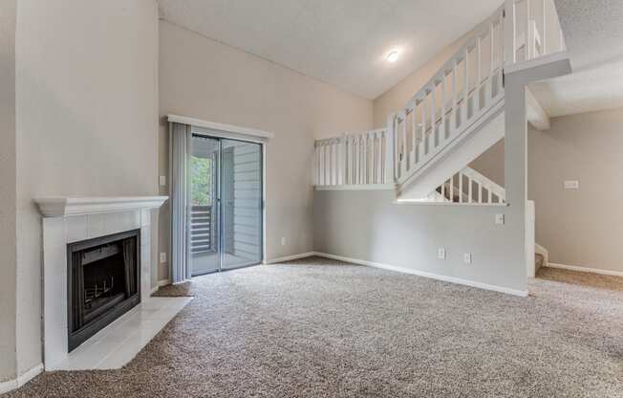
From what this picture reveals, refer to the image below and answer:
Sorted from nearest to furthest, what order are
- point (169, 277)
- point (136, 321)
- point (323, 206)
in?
point (136, 321) < point (169, 277) < point (323, 206)

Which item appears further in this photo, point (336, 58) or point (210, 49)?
point (336, 58)

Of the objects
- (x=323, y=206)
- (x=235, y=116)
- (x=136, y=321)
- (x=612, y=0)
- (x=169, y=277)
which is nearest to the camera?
(x=612, y=0)

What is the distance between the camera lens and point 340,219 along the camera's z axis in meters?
5.21

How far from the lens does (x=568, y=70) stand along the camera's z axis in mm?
3125

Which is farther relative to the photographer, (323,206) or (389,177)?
(323,206)

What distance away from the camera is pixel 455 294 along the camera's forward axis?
3451 mm

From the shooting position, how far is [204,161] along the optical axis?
4.32 metres

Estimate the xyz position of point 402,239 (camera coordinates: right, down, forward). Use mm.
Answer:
(1255, 558, 4430)

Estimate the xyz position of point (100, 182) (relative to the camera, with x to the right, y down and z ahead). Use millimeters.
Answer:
(-1740, -138, 2660)

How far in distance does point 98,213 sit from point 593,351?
146 inches

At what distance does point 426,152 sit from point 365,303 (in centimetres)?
214

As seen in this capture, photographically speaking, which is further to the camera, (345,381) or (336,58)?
(336,58)

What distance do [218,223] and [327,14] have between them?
126 inches

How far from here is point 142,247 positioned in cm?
324

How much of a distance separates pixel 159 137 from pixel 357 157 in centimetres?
277

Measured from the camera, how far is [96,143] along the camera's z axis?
2.58m

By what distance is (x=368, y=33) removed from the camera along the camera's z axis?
4.92 meters

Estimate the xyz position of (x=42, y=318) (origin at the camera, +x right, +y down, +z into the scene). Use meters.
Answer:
(-1.63, 0.72, 1.95)

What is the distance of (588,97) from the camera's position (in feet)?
12.8

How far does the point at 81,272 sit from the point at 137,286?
827mm

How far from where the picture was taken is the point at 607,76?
3.19m

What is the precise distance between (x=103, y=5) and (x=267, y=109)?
99.1 inches
